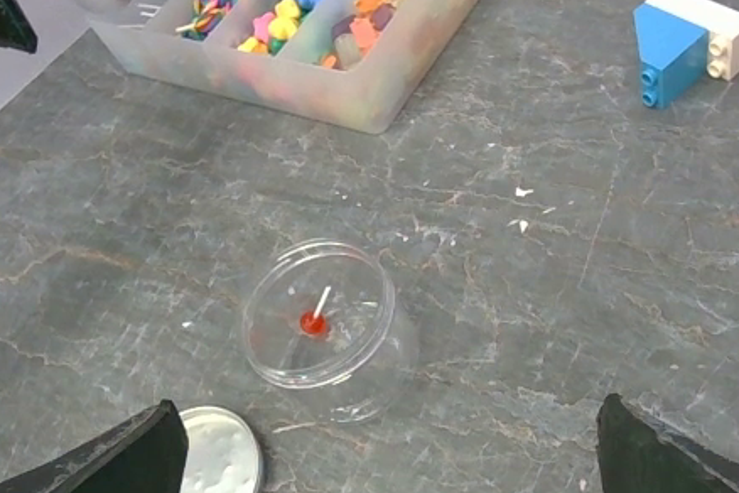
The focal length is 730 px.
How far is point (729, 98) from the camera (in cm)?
42.5
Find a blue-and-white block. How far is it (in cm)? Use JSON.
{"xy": [670, 37], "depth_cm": 41.9}
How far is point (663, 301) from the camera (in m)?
0.376
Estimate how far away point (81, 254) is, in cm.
53.7
